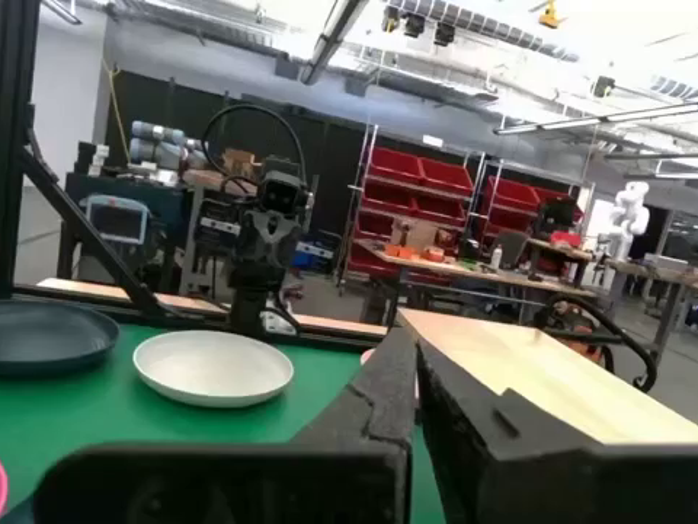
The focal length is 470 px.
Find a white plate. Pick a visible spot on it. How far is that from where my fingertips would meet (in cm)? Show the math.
Where the fingertips would meet: at (407, 343), depth ≈ 10.9 cm
White plate: at (208, 368), depth ≈ 59.4 cm
Ahead = object depth − fingertip depth = 59.4 − 10.9 = 48.5 cm
Right of the fingertips ≈ -20.4 cm
Down from the fingertips ≈ 11.5 cm
Distance = √(ahead² + right² + down²) = √(48.5² + (-20.4)² + 11.5²) = 53.9 cm
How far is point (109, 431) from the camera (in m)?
0.434
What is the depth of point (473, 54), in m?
4.441
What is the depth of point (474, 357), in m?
0.422
